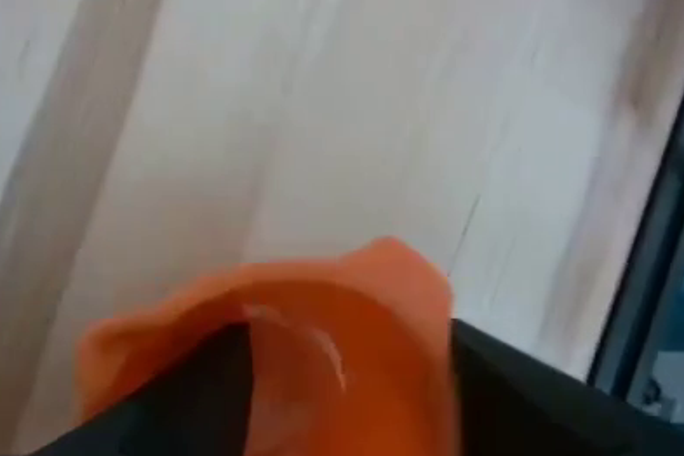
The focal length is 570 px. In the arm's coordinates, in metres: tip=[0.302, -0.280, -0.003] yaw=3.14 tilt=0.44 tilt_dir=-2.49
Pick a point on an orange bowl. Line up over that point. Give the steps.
Orange bowl: pixel (422, 338)
Spot straight below the gripper: (337, 346)
Offset right in the image ≈ 0.005 m
Offset up in the image ≈ 0.005 m
Image right, in the arm's axes = (cos(yaw), sin(yaw)) = (cos(3.14), sin(3.14)) = (-1.000, 0.002)
Image up, in the arm's axes = (-sin(yaw), cos(yaw)) = (-0.002, -1.000)
Move = offset right * image right + offset up * image up = 0.005 * (-1.000, 0.002) + 0.005 * (-0.002, -1.000) = (-0.005, -0.005) m
Goal = tip + move = (0.302, -0.280) + (-0.005, -0.005) = (0.297, -0.285) m
Distance to move = sqrt((-0.005)^2 + (-0.005)^2) = 0.007 m
Lined up before the move (within 0.02 m)? 0.007 < 0.02, so yes
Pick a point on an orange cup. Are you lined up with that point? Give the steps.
Orange cup: pixel (331, 321)
Spot straight below the gripper: (337, 346)
Offset right in the image ≈ -0.006 m
Offset up in the image ≈ 0.007 m
Image right, in the arm's axes = (cos(yaw), sin(yaw)) = (cos(3.14), sin(3.14)) = (-1.000, 0.002)
Image up, in the arm's axes = (-sin(yaw), cos(yaw)) = (-0.002, -1.000)
Move = offset right * image right + offset up * image up = -0.006 * (-1.000, 0.002) + 0.007 * (-0.002, -1.000) = (0.006, -0.007) m
Goal = tip + move = (0.302, -0.280) + (0.006, -0.007) = (0.308, -0.287) m
Distance to move = sqrt(0.006^2 + (-0.007)^2) = 0.009 m
Lined up (within 0.02 m)? 0.009 < 0.02, so yes
